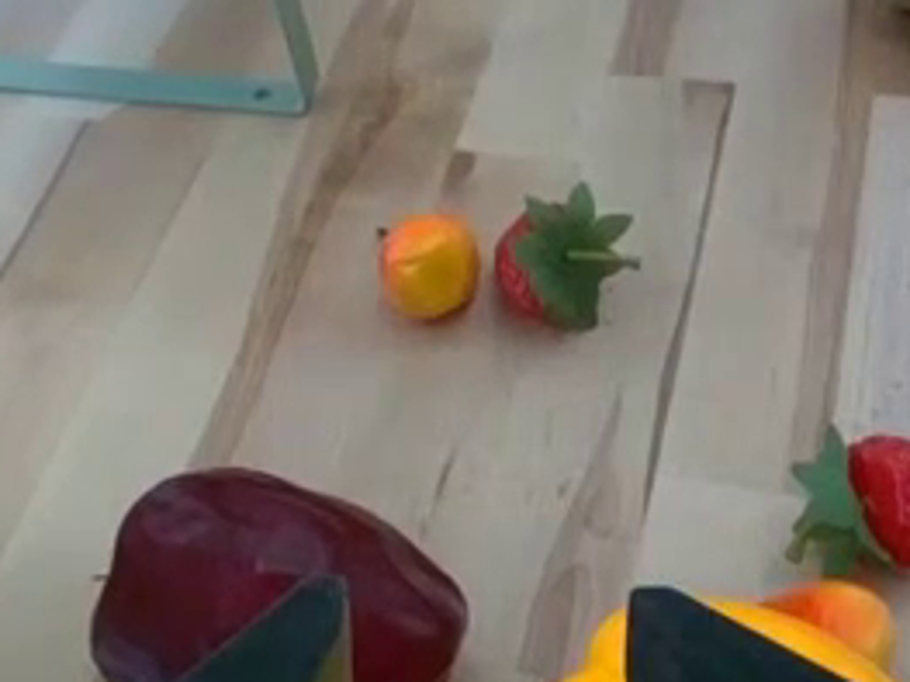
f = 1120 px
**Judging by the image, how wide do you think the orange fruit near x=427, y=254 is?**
1.1 inches

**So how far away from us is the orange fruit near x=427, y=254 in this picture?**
12.8 inches

